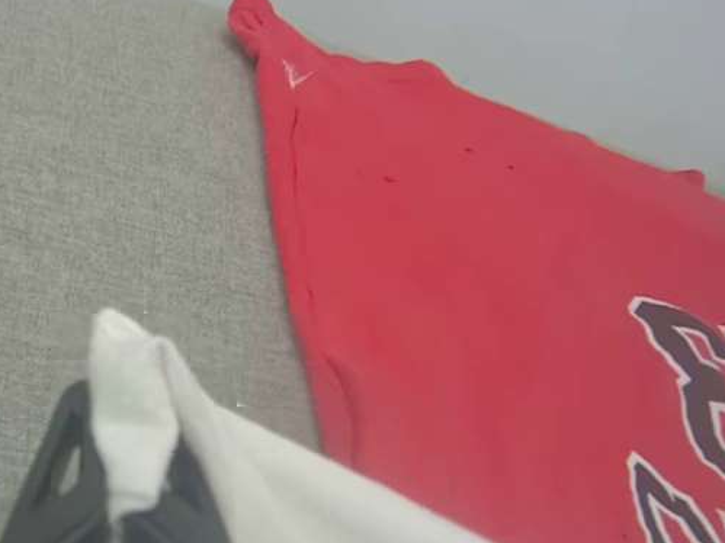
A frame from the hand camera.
The camera's distance to point (318, 151) is greater than its distance to point (390, 413) by 8.2 centimeters.
The straight-line distance between point (657, 125) and point (702, 360) is 44.1 centimeters.
Point (657, 125) sits 68.5 centimeters from the camera.
Point (702, 360) has a depth from the camera of 28.7 centimeters.
